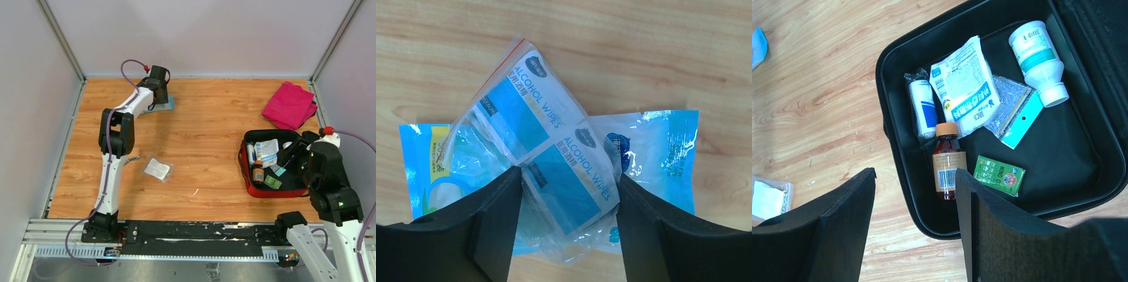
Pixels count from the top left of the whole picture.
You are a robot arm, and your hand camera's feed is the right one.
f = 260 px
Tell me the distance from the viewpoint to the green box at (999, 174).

~32.7 centimetres

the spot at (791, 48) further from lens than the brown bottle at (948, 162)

yep

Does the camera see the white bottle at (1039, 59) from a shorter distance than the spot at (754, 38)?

yep

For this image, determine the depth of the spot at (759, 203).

~50.0 centimetres

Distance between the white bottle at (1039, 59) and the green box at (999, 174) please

~14.3 centimetres

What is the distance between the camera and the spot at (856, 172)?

~43.5 centimetres

